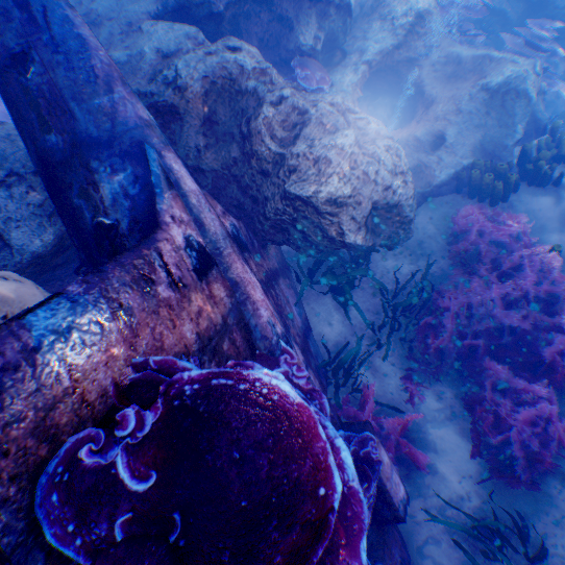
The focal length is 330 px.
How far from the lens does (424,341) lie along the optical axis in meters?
5.43

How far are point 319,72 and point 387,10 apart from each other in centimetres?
220

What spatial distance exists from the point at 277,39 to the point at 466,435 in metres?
7.37

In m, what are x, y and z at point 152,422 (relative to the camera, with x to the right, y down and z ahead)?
(-0.62, 0.66, 1.60)

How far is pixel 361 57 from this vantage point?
21.2 ft

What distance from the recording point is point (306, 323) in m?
5.59

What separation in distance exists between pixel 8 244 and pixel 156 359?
9.35ft

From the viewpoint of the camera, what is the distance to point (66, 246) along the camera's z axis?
4116 millimetres

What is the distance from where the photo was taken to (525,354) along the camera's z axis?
5044 mm

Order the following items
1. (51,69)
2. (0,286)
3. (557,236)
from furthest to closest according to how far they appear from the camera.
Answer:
(557,236) > (51,69) > (0,286)

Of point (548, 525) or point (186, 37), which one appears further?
point (186, 37)

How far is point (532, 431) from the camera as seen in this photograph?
4.40m

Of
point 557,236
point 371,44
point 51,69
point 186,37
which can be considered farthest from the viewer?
point 371,44

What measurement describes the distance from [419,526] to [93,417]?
4354 millimetres

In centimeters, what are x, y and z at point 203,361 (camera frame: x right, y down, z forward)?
(-61, 60, 258)

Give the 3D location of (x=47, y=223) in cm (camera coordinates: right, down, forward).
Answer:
(-273, -69, 377)

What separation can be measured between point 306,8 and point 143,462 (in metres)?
7.24

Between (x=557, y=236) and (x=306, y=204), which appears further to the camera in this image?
(x=557, y=236)

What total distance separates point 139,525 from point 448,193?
7.12 m

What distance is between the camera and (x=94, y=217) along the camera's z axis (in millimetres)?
3106

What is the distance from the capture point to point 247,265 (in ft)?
11.9

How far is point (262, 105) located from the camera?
3760 millimetres

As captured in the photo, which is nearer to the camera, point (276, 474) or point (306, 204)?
point (276, 474)
